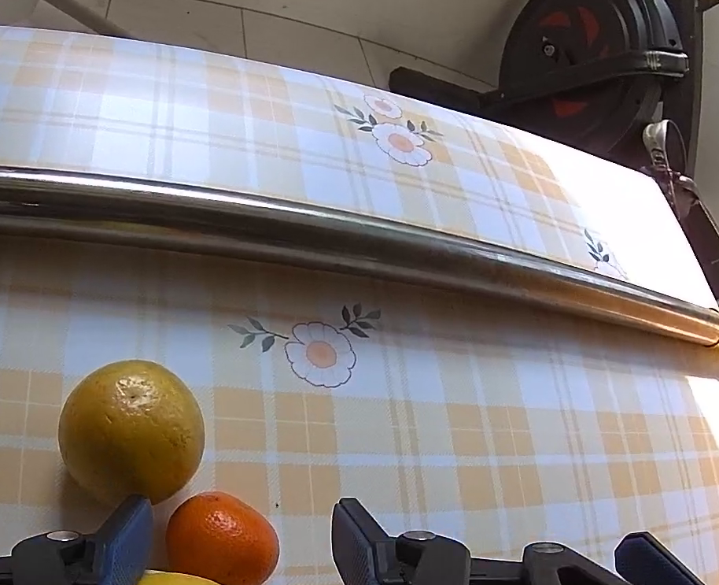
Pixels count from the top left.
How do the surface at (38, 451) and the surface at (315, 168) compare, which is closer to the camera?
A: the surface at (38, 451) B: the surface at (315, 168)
A
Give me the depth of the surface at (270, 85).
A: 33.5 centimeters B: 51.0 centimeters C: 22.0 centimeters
A
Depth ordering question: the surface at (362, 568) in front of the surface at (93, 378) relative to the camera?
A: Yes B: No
A
